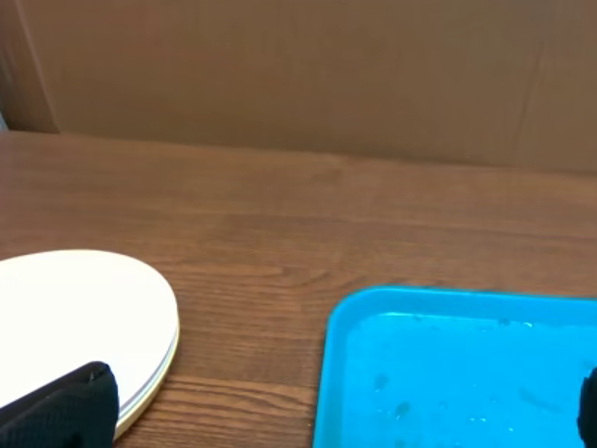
1. Tell me how far it is between the point at (325, 28) and the point at (182, 445). Answer in cm. Round it. Leave out the unit.
45
2. Work out how far the point at (596, 336) is from the camera's viewpoint. Answer in cm. Round it. Leave out the unit.
33
3. Depth of the point at (108, 243) from the viewer (cm)? Round it. Leave out the unit.
44
4. What depth does the camera see the point at (325, 28) at (cm)? Round it. Leave out the unit.
54
5. By how much does the camera's distance to the point at (25, 16) exceed its distance to the point at (266, 400) (cm)? Round it. Leave out the unit.
34
6. Is it the point at (182, 445) or the point at (186, 134) that's closer to the camera?
point at (182, 445)
